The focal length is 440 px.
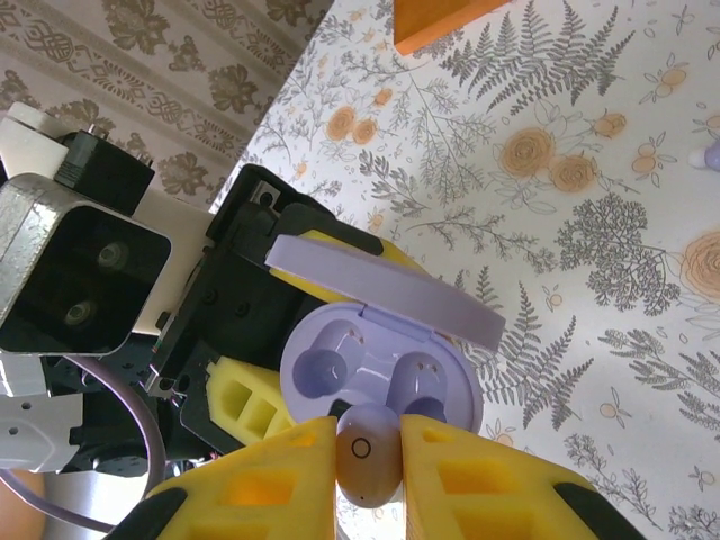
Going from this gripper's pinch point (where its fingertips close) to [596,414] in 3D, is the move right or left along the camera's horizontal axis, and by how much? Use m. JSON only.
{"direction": "right", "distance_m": 0.138}

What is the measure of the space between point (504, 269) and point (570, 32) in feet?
0.632

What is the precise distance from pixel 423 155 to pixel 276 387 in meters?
0.304

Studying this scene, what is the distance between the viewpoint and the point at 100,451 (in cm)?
35.0

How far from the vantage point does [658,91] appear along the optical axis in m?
0.286

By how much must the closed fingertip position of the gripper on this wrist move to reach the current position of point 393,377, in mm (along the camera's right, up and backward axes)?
(7, 8, -21)

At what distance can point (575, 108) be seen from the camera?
31.7cm

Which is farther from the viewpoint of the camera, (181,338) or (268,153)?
(268,153)

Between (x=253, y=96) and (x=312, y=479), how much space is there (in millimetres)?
654

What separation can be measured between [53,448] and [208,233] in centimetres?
27.6

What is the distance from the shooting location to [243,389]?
140 mm

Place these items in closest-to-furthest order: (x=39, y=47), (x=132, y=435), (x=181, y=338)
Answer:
(x=181, y=338) < (x=132, y=435) < (x=39, y=47)

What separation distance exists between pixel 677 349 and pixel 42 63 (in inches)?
25.35

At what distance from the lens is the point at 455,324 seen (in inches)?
3.39

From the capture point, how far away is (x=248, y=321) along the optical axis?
165 mm

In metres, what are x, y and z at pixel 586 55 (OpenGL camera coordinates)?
(0.166, 0.159, -0.322)

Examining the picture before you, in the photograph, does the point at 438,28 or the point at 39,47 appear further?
the point at 39,47

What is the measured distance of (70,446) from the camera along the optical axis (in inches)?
13.02

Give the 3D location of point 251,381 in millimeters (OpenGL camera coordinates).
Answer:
(-35, -35, -137)

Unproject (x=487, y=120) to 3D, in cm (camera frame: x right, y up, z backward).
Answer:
(10.3, 12.3, -36.1)

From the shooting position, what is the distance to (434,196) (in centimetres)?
37.4

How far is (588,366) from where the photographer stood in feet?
0.882

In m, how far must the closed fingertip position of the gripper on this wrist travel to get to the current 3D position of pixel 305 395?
0.035

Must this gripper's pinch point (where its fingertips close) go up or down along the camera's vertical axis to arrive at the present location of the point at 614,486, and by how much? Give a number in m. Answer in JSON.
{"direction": "down", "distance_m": 0.087}

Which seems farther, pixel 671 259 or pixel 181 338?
pixel 671 259

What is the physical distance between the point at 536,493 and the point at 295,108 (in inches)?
21.18

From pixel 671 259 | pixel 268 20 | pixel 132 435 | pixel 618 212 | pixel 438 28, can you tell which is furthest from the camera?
pixel 268 20
